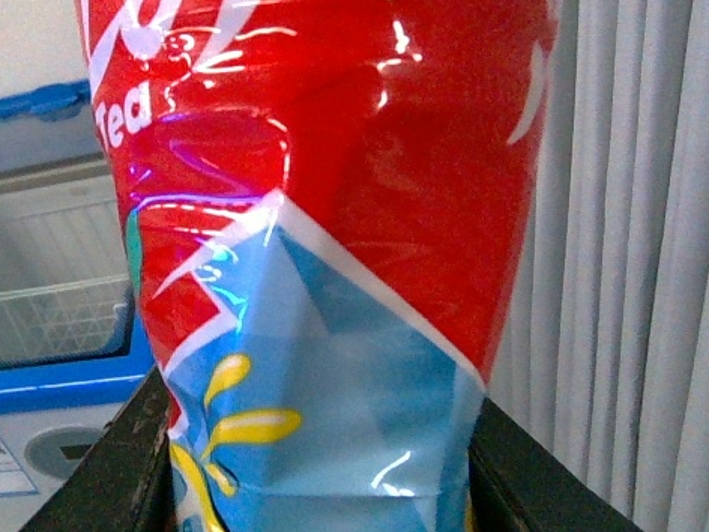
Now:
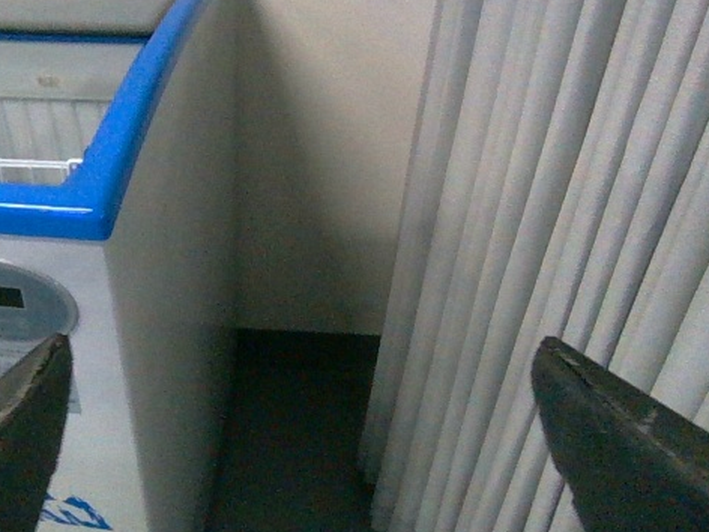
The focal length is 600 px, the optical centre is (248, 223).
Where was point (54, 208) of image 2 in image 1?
[112, 382]
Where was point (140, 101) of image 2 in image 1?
hidden
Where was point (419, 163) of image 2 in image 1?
hidden
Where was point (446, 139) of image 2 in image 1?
hidden
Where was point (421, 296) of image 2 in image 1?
hidden
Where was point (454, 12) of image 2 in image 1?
hidden
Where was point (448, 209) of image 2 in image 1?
hidden
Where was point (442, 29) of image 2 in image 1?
hidden
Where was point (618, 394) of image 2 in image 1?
on the gripper
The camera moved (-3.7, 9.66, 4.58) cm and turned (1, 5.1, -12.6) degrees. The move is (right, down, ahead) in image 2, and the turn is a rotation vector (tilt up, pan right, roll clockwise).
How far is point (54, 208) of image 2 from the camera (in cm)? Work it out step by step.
In image 1: (112, 382)
Lens distortion: small
With the camera's turn undone = (112, 382) rotated by (-1, -5.1, 12.6) degrees = (20, 357)
Parallax in y = 357 - 208 = 149 px
Pixels from centre = 357 - 223 = 134 px
Depth = (focal length × move down - pixels from centre × move ahead) / parallax = (600 × 9.66 - 134 × 4.58) / 149 = (5796 - 613.72) / 149 = 5182.28 / 149 = 34.8 cm
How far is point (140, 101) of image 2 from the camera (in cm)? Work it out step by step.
In image 1: hidden, so can't triangulate
Estimated depth ≈ 42.5 cm
